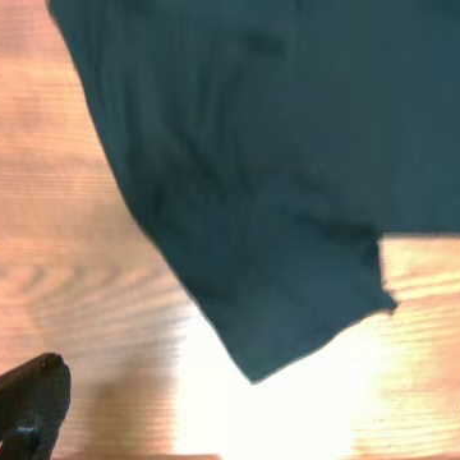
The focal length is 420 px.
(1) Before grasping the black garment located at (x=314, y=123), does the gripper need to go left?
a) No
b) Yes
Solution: a) No
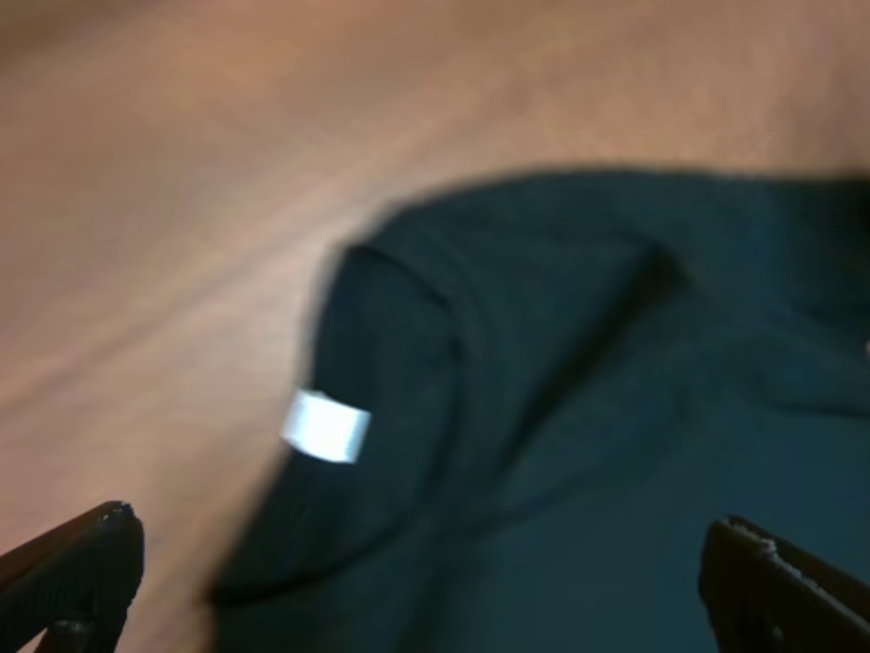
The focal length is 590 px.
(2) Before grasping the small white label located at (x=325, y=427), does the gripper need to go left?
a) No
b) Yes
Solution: b) Yes
